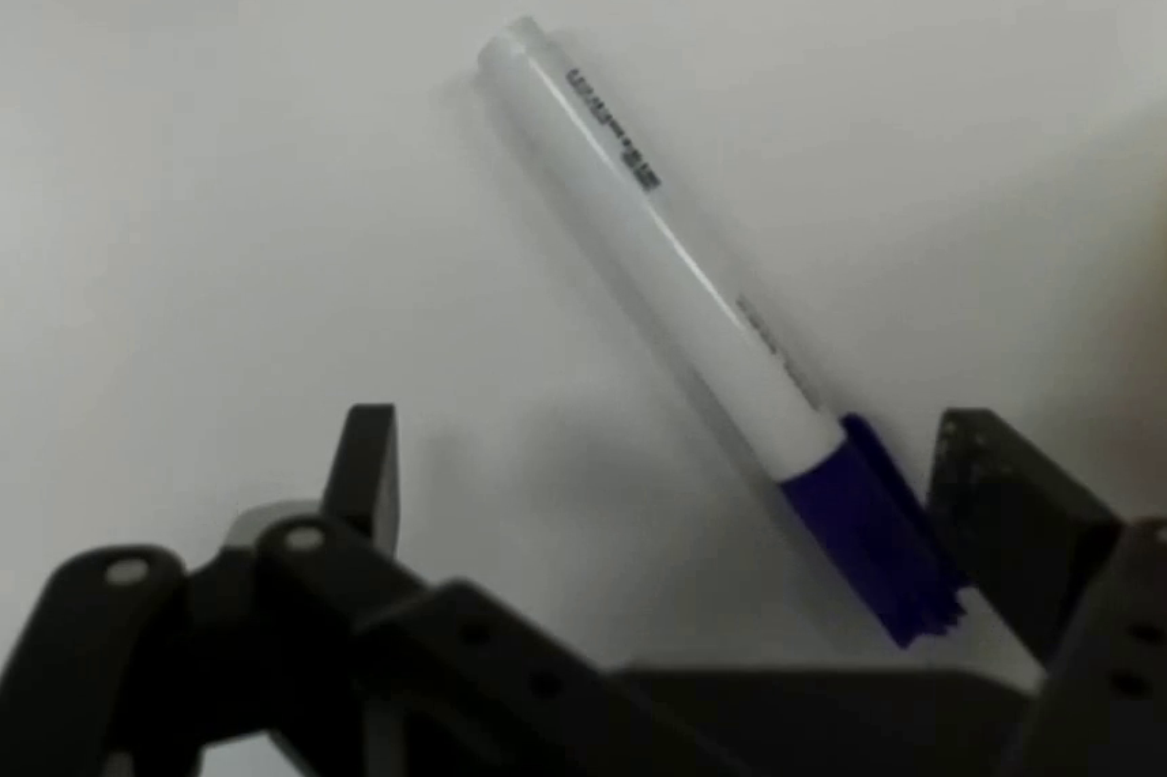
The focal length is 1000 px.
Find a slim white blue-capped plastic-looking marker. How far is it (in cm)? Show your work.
Position in the image: (825, 460)
Opposite edges: (502, 32), (951, 626)
Span in pixels = sqrt((951 - 502)^2 + (626 - 32)^2) = 745 px
Real span: about 13.3 cm
Distance = focal length * real span / span in pixels = 1000 * 13.3 / 745 = 17.9 cm
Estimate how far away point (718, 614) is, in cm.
19.4
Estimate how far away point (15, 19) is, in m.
0.199
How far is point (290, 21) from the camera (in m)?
0.195
